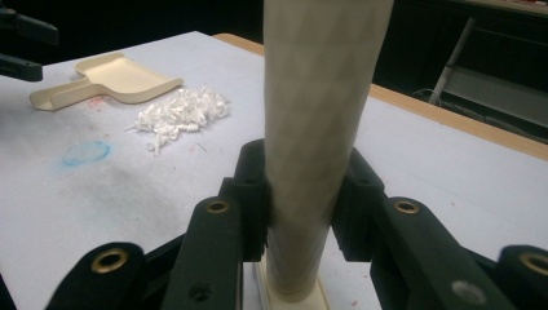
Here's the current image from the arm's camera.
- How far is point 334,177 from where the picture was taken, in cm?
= 7.8
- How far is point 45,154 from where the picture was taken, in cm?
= 32.0
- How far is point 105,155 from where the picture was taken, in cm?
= 32.5
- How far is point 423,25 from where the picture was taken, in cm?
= 156.1
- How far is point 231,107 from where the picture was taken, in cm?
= 42.6
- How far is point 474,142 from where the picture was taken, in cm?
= 39.5
